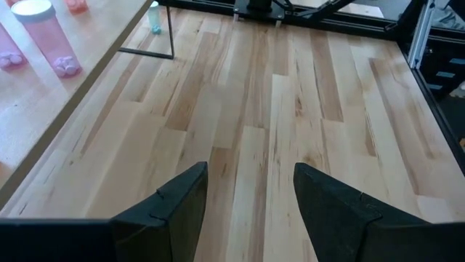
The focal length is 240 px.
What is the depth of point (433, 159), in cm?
39.0
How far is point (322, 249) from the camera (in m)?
0.081
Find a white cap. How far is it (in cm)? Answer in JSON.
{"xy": [34, 14], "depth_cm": 17.7}
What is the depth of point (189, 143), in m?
0.366
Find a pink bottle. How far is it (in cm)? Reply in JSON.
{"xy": [49, 38], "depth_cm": 19.7}
